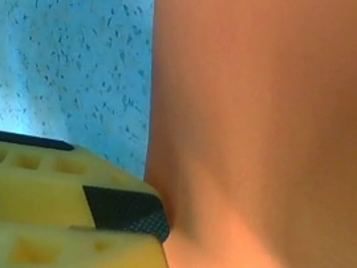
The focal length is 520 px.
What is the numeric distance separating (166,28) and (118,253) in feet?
0.206

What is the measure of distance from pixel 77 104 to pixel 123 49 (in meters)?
0.040

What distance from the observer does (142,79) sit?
6.34 inches

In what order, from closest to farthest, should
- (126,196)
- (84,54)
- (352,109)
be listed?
1. (352,109)
2. (126,196)
3. (84,54)

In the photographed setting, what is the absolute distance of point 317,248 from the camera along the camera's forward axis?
108 millimetres

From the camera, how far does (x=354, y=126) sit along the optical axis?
0.095 metres

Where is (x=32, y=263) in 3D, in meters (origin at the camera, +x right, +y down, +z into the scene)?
(-0.031, 0.028, 0.116)

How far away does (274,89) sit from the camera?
11.0 centimetres

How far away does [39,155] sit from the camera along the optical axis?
0.154 metres

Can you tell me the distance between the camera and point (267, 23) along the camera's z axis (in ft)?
0.358

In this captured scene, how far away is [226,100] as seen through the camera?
0.415 ft

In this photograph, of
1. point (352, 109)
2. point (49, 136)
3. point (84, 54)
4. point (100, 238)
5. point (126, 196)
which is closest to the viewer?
point (352, 109)

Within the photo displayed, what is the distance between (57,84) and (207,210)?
93mm

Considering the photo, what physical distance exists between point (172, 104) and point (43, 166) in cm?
4.0

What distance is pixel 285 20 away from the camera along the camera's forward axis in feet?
0.342

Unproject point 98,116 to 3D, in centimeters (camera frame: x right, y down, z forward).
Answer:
(-2.8, -0.6, 18.7)

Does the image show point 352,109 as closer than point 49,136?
Yes

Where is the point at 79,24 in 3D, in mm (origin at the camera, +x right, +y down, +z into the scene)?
(-34, -38, 184)

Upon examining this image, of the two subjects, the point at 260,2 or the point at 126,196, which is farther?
the point at 126,196

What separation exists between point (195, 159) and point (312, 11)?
5.9cm

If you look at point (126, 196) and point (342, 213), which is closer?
point (342, 213)

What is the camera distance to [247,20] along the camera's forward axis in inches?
4.52

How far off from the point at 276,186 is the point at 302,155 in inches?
0.45
